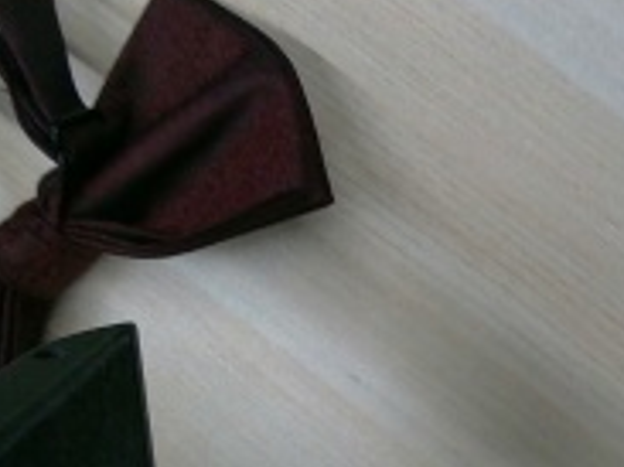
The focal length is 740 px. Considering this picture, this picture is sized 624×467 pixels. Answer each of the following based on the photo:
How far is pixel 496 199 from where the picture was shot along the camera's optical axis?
0.15 metres

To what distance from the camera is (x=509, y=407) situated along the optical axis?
0.486 feet

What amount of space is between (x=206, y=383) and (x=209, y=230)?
1.38 inches

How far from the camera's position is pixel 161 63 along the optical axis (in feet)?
0.52

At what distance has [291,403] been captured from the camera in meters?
0.16

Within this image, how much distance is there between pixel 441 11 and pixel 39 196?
0.09 meters

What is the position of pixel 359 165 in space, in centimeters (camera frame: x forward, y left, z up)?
(15.8, -1.1, 1.4)

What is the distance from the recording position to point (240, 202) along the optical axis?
0.498 ft

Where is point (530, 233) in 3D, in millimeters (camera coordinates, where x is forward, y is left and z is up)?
(149, -45, 0)

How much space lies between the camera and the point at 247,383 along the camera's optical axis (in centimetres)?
16.1

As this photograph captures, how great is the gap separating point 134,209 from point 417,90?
0.205 ft

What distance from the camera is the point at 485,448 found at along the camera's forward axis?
14.9 centimetres

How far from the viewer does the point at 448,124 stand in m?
0.15

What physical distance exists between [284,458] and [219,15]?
0.302 ft
